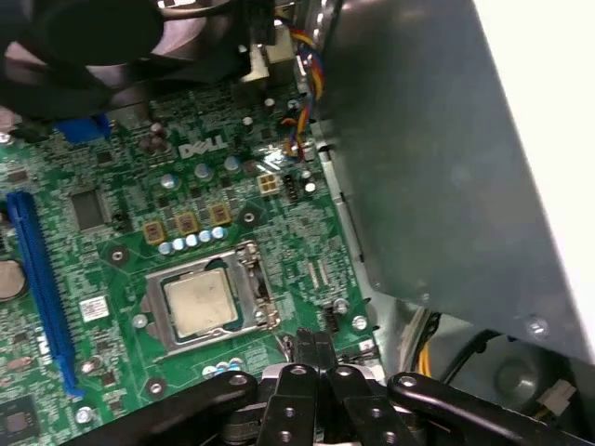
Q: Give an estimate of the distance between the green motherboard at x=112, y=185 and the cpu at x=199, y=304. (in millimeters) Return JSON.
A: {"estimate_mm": 84}
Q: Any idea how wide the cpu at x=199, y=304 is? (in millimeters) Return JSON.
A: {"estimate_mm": 34}
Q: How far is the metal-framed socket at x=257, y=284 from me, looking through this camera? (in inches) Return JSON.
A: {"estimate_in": 8}
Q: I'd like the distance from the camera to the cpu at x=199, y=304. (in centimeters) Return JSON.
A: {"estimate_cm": 20}
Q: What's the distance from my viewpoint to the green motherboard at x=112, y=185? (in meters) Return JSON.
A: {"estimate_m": 0.21}
